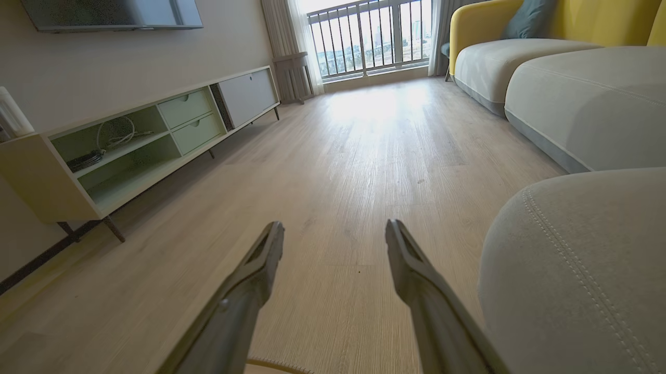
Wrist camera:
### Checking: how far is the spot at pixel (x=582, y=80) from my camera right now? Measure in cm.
78.0 centimetres.

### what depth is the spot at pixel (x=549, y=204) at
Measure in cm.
31.4 centimetres.

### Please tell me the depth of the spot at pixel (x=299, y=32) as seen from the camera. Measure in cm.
309.2 centimetres.

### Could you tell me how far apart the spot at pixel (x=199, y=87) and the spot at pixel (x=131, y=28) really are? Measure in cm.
50.3 centimetres.

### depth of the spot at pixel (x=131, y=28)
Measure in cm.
147.1 centimetres.

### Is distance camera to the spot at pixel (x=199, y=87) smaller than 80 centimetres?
No.

